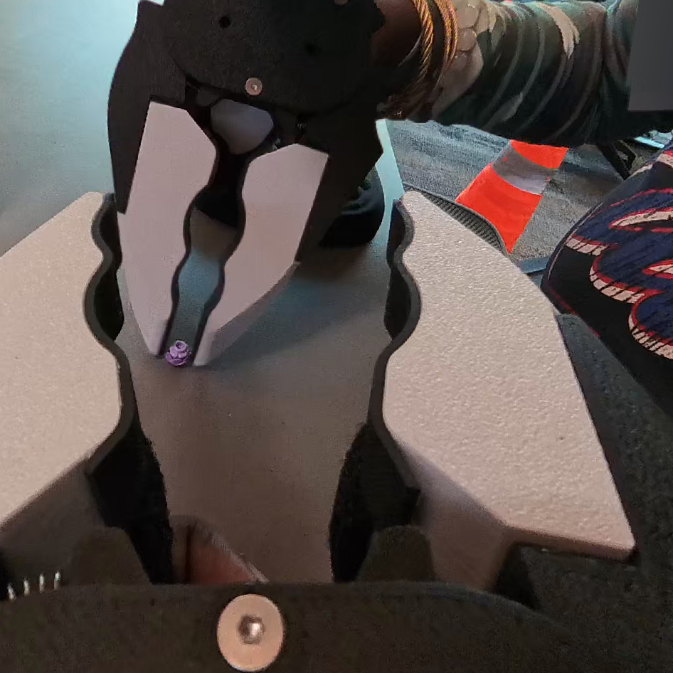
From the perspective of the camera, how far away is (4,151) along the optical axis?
0.835ft

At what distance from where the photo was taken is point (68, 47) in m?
0.35

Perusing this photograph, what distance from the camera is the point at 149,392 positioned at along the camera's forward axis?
0.20 meters

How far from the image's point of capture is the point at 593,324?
25.0cm

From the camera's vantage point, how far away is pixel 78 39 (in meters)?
0.36

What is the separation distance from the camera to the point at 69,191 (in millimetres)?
256

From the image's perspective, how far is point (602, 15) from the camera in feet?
1.14

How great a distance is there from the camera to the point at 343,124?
0.20m

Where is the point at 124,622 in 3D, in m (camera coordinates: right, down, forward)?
(-0.019, 0.024, 0.053)

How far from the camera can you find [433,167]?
2.07 metres
